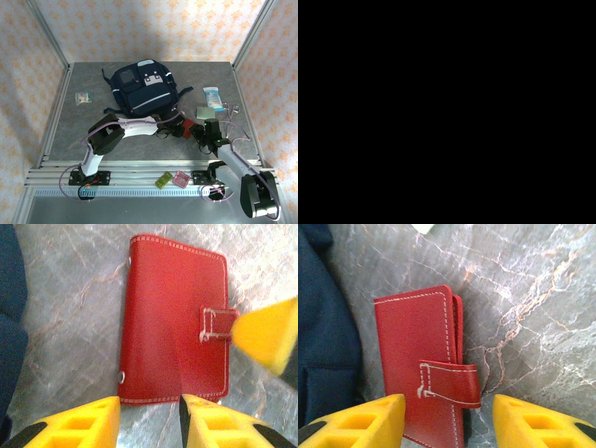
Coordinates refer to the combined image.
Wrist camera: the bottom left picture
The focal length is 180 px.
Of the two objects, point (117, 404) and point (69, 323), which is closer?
point (117, 404)

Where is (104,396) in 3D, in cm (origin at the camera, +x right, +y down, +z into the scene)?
(-2.7, 3.8, 11.6)

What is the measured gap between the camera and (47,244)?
0.111 m

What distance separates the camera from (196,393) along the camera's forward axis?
120 mm

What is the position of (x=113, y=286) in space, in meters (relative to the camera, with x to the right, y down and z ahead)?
(-0.022, -0.033, 0.122)

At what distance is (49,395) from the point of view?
0.349ft

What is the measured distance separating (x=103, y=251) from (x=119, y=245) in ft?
0.041

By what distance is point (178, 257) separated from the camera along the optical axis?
0.120 m

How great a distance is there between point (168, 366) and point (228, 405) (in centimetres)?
7.1

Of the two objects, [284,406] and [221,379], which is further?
[284,406]

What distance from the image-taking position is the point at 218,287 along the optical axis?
5.14 inches

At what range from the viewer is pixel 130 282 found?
0.112m

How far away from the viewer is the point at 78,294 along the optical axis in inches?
4.51

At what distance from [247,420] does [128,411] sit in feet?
0.249

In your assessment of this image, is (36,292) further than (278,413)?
No

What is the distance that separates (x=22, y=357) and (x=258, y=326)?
0.366 ft

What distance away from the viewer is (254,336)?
86 mm
